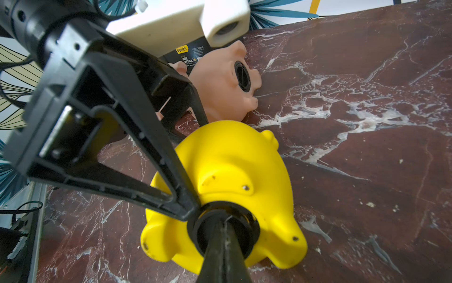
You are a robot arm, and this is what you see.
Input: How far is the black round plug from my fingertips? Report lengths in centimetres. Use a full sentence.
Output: The gap from the gripper tips to the black round plug is around 1.3 cm.
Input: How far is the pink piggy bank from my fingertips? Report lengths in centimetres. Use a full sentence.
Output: The gap from the gripper tips to the pink piggy bank is around 15.7 cm.
